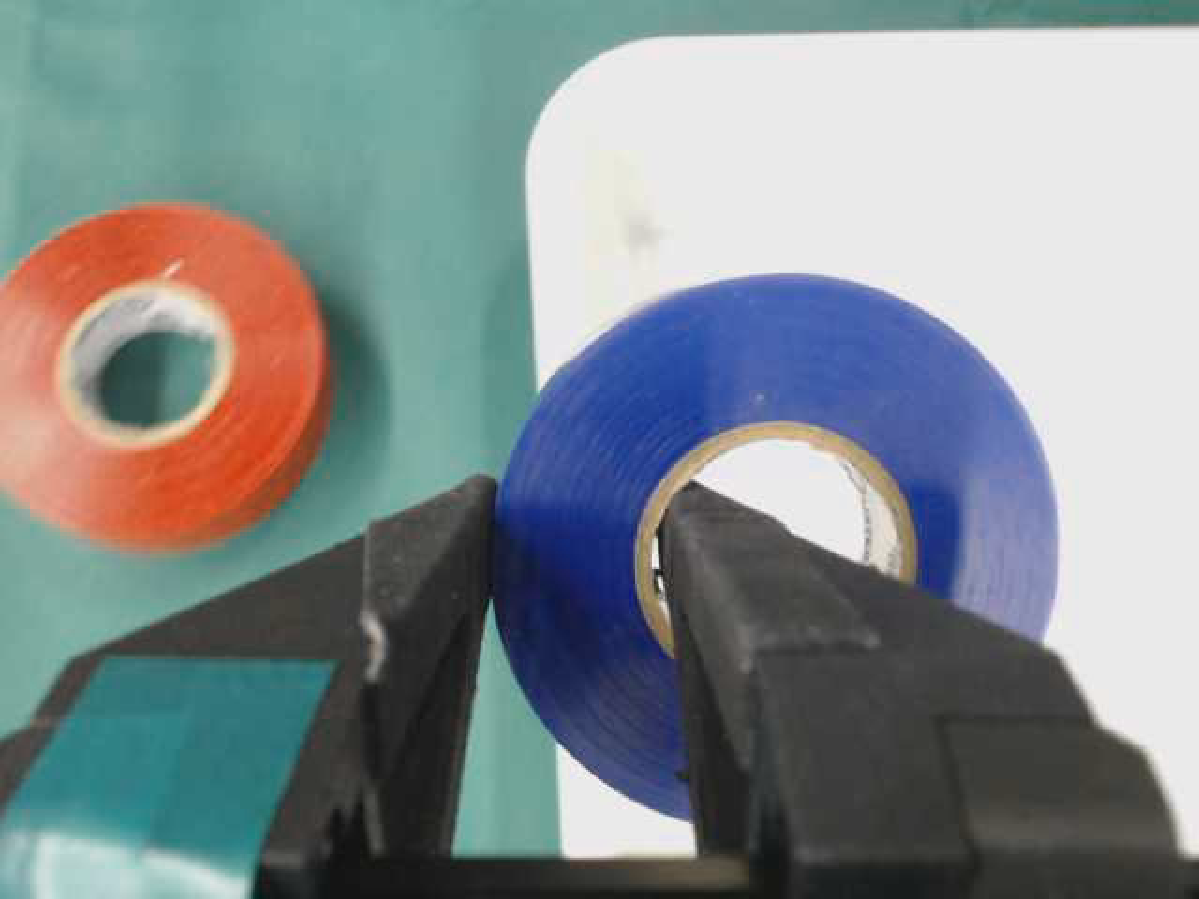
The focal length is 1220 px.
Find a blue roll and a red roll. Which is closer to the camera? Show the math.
Blue roll: pixel (834, 356), depth ≈ 14.7 cm
Red roll: pixel (177, 486), depth ≈ 25.4 cm
Compare the depths: 14.7 < 25.4
Closer to the camera: blue roll
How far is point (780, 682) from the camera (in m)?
0.087
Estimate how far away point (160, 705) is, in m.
0.081
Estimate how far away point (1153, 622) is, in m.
0.277
